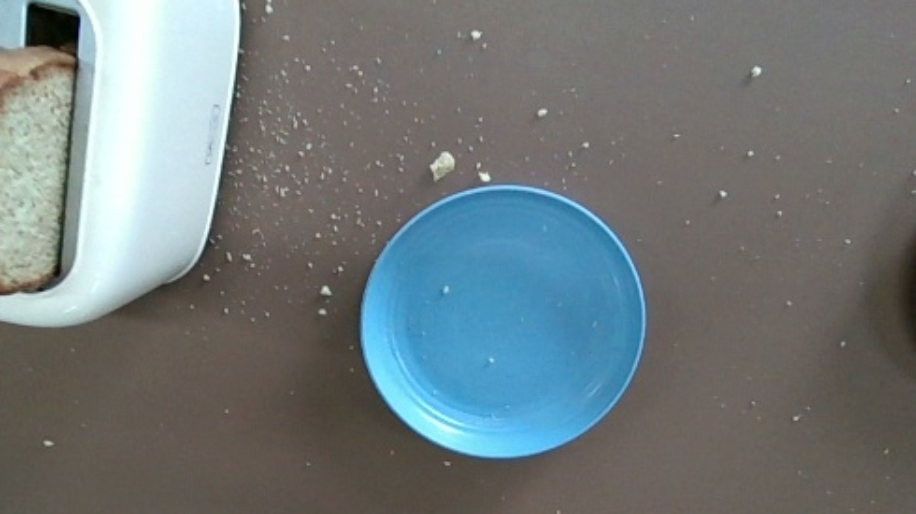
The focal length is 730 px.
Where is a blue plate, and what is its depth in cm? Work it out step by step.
Location: (501, 322)
Endpoints: (361, 321), (644, 321)
Span in the image = 644 - 361 = 283 px
Physical span ≈ 19.6 cm
Depth = focal length · physical span / span in the image = 730 · 19.6 / 283 = 50.6 cm
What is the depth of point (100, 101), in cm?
34.0
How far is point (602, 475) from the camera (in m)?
0.562
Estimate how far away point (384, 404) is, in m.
0.553
